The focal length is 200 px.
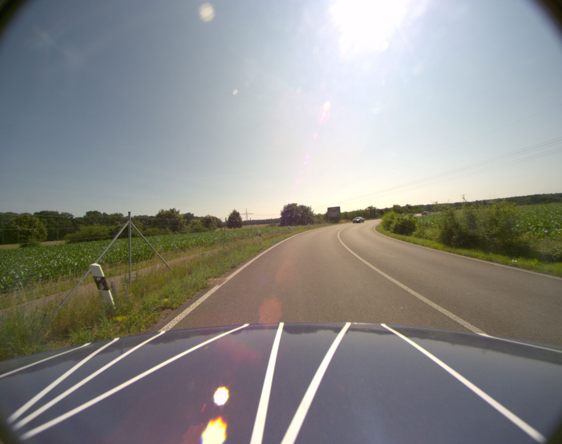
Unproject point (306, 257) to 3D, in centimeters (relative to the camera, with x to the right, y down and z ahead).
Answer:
(110, 151, 903)

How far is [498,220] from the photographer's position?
863cm

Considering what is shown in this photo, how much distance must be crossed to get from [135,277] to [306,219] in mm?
71953

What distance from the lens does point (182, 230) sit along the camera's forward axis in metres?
50.6

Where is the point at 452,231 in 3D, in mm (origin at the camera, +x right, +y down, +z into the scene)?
(9273, 417, 10765)

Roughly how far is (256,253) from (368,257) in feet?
17.4

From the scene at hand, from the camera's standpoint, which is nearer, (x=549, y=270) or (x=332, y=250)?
(x=549, y=270)

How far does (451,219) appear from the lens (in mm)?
11289

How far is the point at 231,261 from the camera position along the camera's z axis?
316 inches

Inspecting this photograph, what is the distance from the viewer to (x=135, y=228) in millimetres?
45548

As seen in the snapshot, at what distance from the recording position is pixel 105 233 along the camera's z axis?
130 feet

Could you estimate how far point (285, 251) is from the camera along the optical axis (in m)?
10.8

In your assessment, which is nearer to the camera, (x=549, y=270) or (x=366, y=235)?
(x=549, y=270)

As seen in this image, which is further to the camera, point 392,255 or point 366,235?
point 366,235

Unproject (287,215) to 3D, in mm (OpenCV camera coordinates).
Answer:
(2016, -3217, 73805)

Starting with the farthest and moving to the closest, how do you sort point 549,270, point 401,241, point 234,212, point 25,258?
point 234,212, point 25,258, point 401,241, point 549,270

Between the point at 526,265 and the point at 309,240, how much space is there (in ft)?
36.5

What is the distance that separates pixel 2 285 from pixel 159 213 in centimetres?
5907

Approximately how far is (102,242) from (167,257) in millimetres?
28384

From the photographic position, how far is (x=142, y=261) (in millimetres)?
12903

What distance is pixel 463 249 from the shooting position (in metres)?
10.1

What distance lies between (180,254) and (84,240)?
124 ft

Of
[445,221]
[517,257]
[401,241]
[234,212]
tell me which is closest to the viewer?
[517,257]
